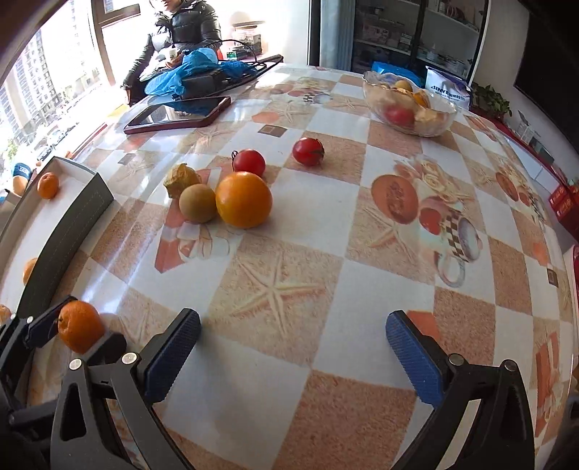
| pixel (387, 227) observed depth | 141 mm |
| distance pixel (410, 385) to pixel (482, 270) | 103 mm |
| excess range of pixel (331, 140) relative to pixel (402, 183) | 28 mm |
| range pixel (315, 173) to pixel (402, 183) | 74 mm |
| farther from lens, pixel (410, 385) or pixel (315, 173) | pixel (315, 173) |
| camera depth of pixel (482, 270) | 123 mm |
